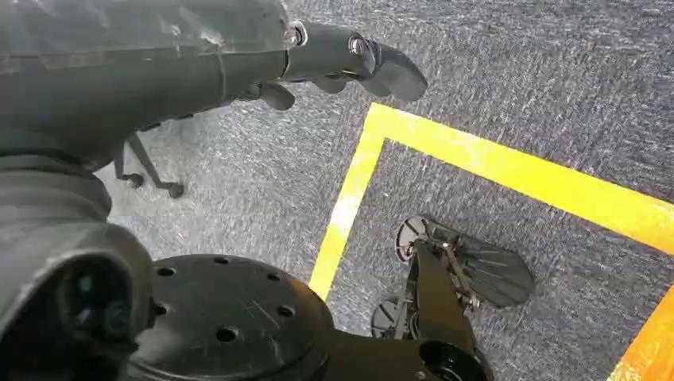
Operator: So which is further, the spot at pixel x=165, y=200 or the spot at pixel x=201, y=321?
Robot: spot at pixel x=165, y=200
Operator: What is the distance between the camera and the spot at pixel x=413, y=126? (in inches) Number only.
Robot: 22.7
Operator: From the camera, how far is the spot at pixel x=356, y=186? (in inches) Number only.
Robot: 25.2
Operator: As seen in the photo, which lies farther from the camera: the spot at pixel x=341, y=109 or the spot at pixel x=438, y=309?
Robot: spot at pixel x=341, y=109
Operator: Tell me how far it is between the spot at pixel x=413, y=126 and the spot at pixel x=201, y=321. (in inches) Number only.
Robot: 20.0
